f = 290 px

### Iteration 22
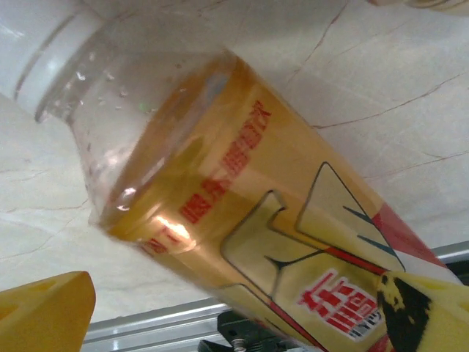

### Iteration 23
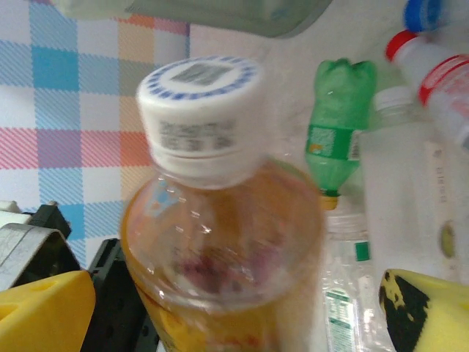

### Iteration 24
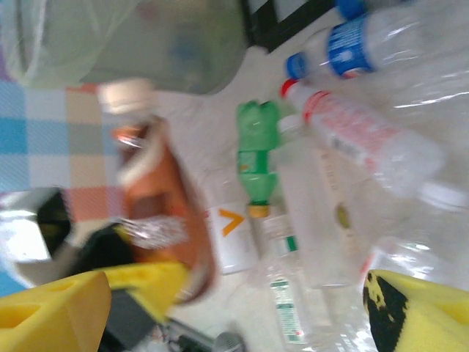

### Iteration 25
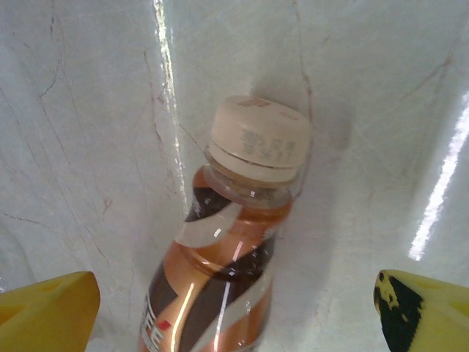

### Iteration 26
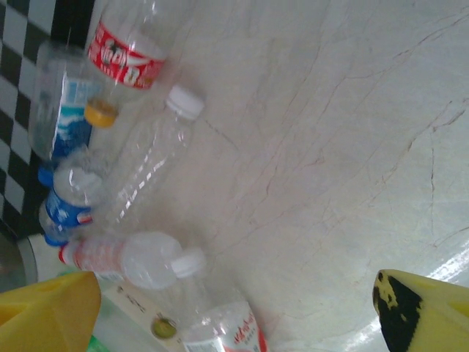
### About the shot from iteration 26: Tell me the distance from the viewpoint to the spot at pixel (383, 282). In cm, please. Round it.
About 9 cm

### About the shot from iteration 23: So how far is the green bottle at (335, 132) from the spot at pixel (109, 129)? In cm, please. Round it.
About 58 cm

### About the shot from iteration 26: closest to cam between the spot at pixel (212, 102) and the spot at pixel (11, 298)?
The spot at pixel (11, 298)

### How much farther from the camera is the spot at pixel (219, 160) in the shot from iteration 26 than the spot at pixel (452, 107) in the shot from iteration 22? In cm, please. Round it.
15 cm

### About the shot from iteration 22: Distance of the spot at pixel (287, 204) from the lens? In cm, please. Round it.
About 8 cm

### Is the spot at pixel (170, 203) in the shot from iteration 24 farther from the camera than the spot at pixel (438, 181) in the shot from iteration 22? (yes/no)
Yes

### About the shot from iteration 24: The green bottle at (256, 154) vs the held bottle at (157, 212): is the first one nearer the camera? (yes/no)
No

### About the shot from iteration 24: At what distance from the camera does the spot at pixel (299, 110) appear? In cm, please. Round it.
About 35 cm

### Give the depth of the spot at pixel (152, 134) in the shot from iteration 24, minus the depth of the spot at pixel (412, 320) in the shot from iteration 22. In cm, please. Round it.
11 cm

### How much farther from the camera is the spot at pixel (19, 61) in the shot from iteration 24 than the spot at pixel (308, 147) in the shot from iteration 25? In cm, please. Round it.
24 cm

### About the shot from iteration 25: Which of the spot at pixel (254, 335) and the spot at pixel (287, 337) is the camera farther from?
The spot at pixel (287, 337)

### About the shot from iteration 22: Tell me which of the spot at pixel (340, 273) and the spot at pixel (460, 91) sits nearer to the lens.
The spot at pixel (340, 273)

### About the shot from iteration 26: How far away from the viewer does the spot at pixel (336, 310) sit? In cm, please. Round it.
About 25 cm

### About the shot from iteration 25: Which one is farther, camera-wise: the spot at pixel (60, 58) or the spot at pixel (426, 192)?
The spot at pixel (60, 58)

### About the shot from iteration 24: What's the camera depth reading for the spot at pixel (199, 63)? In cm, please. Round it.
About 43 cm

